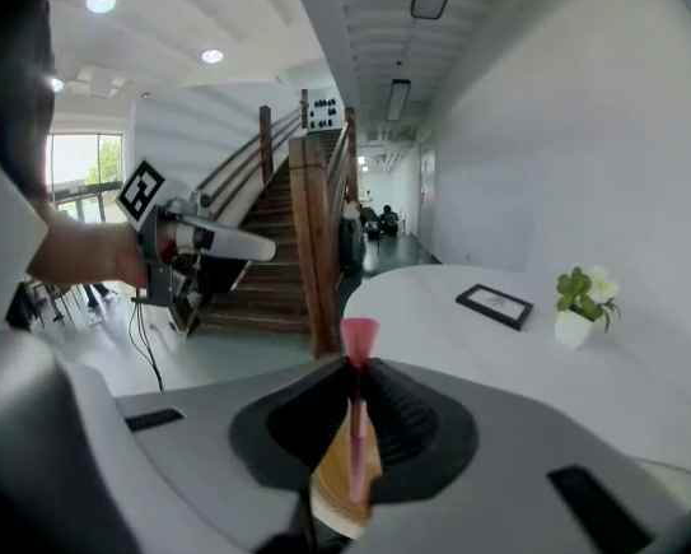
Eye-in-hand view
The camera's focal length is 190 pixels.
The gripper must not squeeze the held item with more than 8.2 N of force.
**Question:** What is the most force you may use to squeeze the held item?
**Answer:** 8.2 N

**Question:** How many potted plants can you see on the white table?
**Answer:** one potted plant

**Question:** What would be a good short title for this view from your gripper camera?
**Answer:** Gripper in a bright indoor space with stairs

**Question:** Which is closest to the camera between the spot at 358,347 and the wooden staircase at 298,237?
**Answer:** The spot at 358,347.

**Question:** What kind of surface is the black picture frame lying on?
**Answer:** It is lying on a smooth white tabletop with a rounded edge.

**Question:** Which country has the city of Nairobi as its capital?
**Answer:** Nairobi is the capital of Kenya.

